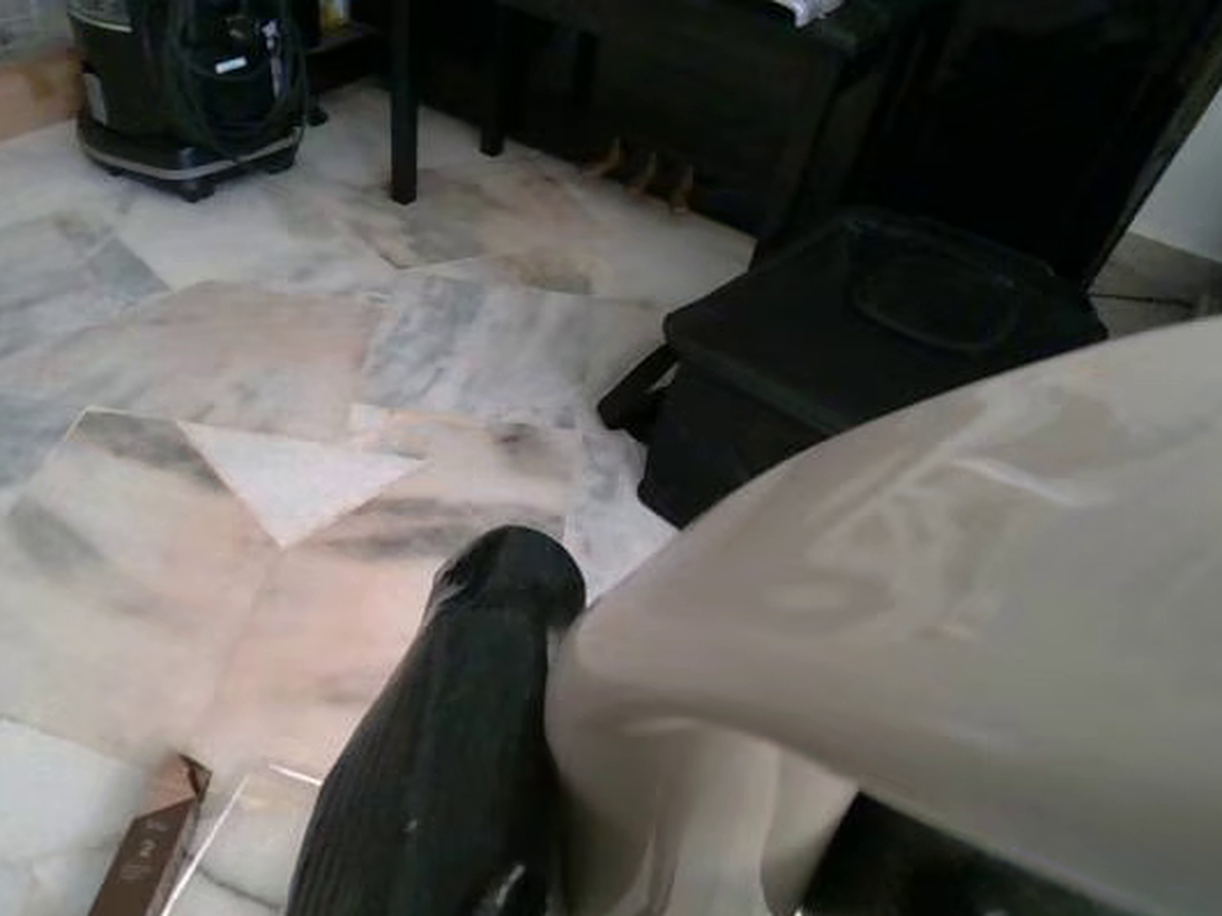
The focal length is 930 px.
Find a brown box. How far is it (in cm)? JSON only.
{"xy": [127, 901], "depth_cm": 73.0}
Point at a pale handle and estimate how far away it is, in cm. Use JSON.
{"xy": [880, 691], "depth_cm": 8.1}
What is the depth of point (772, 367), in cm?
96.2
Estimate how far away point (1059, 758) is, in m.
0.071
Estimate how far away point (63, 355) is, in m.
1.227
